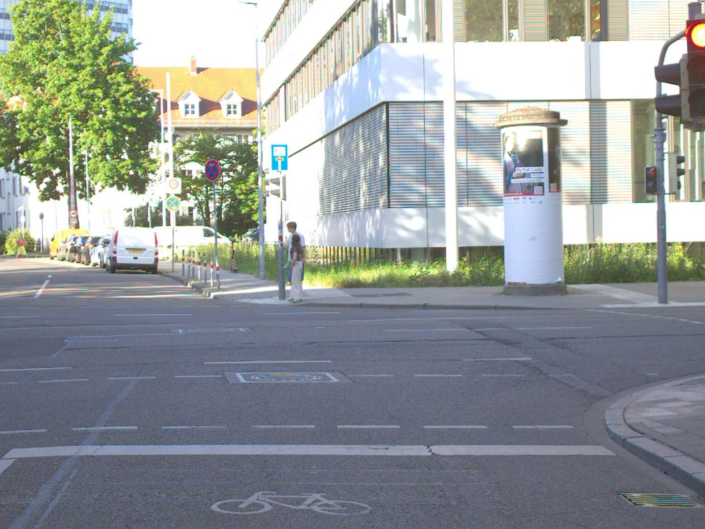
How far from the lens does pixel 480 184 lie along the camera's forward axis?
47377 mm

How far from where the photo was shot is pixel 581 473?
34.9 feet

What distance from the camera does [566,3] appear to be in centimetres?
5308

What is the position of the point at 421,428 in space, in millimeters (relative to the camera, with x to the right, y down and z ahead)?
(554, 1308, 12882)

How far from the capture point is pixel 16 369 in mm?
18430

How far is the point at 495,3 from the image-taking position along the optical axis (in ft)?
171

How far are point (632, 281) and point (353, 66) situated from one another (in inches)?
859

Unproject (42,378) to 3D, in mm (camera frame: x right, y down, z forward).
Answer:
(-3292, 1208, 16980)

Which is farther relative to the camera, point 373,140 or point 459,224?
point 373,140

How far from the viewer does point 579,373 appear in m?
17.4

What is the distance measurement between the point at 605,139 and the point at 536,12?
4.26 metres

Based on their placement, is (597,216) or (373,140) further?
(373,140)

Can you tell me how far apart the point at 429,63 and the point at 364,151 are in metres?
9.05

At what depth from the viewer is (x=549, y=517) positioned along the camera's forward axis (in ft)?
30.0

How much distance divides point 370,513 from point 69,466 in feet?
8.55

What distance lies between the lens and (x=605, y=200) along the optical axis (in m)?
47.8

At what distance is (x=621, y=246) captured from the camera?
4196 cm

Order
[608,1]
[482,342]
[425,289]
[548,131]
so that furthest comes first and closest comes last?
[608,1], [425,289], [548,131], [482,342]

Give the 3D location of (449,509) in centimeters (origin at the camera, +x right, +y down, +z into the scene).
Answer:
(56, 140, 927)

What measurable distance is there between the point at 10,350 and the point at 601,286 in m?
20.3

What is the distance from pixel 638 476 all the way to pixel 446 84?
36896 millimetres

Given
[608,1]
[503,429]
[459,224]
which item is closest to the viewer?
[503,429]

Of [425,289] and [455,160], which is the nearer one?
[425,289]
